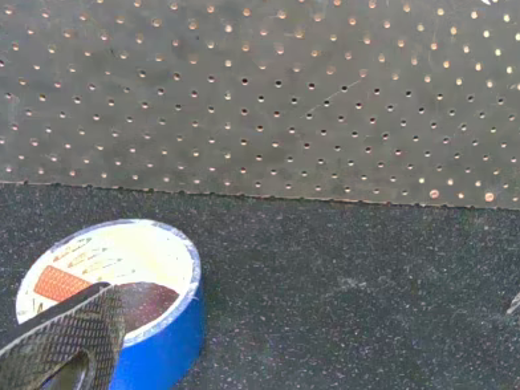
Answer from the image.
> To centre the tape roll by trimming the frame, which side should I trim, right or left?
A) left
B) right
B) right
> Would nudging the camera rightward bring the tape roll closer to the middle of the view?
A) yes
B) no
B) no
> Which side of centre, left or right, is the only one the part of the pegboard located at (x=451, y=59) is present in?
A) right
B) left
A) right
